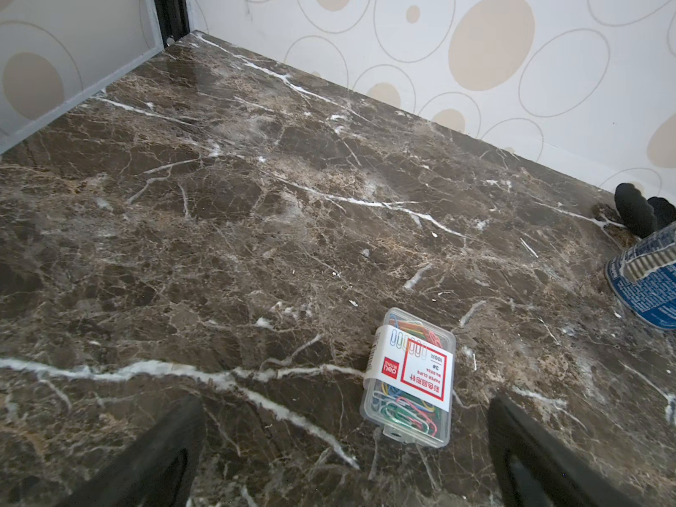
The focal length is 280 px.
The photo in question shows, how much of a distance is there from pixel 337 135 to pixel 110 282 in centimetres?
26.3

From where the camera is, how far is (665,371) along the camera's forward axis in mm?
261

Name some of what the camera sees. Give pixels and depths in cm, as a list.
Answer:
- loose case (408, 377): 17.4 cm

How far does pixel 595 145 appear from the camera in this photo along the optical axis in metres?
0.44

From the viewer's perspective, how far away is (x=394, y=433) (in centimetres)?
17.4

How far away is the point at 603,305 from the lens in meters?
0.29

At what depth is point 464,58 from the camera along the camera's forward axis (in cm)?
39.6

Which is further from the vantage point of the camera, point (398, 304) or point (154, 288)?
point (398, 304)

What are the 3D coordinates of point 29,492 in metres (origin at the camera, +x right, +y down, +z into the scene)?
(-0.139, 0.101, 0.131)

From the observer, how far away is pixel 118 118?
27.2 cm

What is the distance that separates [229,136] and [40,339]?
0.702 feet

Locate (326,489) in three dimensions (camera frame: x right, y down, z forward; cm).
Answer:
(-0.6, 12.1, 15.5)

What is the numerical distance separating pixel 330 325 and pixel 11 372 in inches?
6.88

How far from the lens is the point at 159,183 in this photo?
0.24 metres

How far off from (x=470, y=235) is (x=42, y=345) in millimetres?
345

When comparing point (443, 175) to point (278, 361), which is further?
point (443, 175)

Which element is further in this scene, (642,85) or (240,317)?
(642,85)

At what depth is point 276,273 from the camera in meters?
0.22
